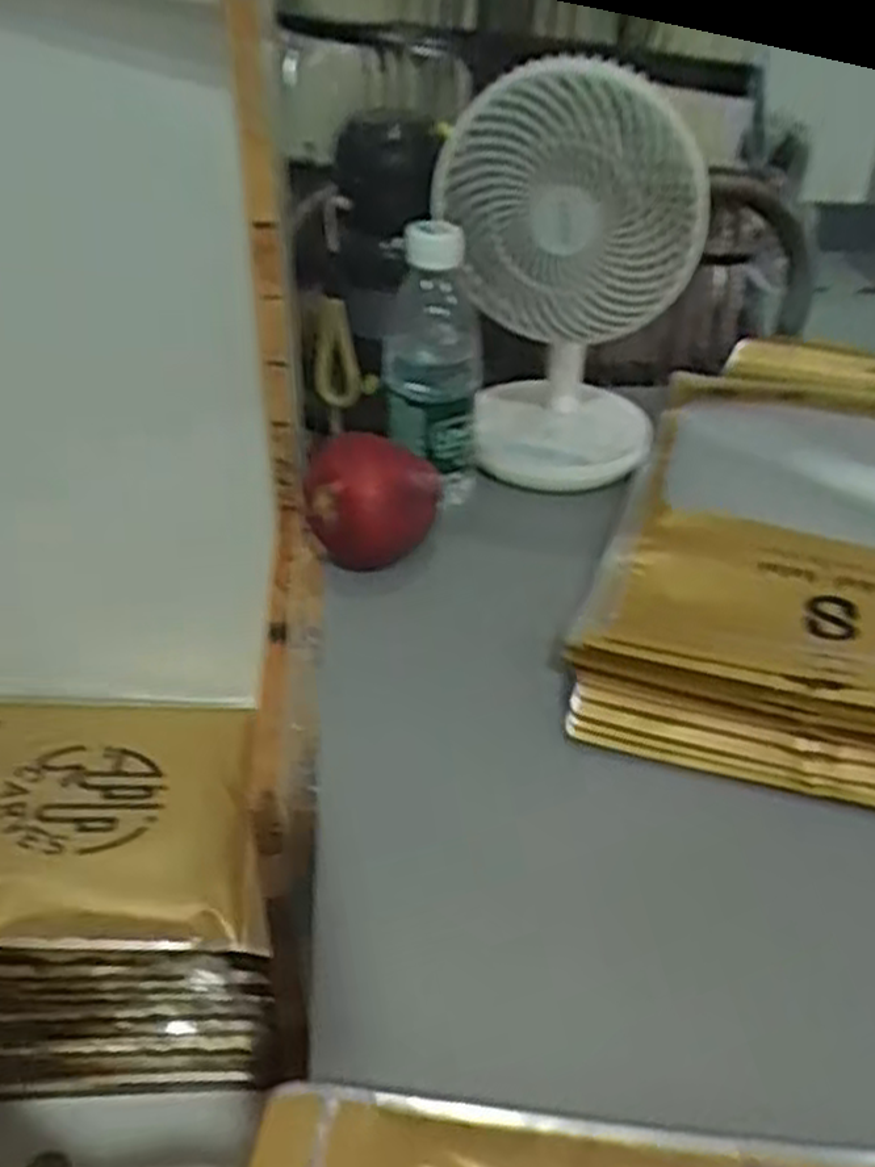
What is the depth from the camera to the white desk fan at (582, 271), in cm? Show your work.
Edges: (546, 57), (619, 479)
Physical span across the view: about 27.2 cm
Span in the image = sqrt((619 - 546)^2 + (479 - 57)^2) = 428 px
Focal length: about 1030 px
Distance from the camera = focal length * physical span / span in the image = 1030 * 27.2 / 428 = 65.5 cm
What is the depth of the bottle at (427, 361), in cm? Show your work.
Edges: (445, 221), (445, 503)
Physical span across the view: about 17.9 cm
Span in the image = 503 - 221 = 282 px
Distance from the camera = focal length * physical span / span in the image = 1030 * 17.9 / 282 = 65.4 cm
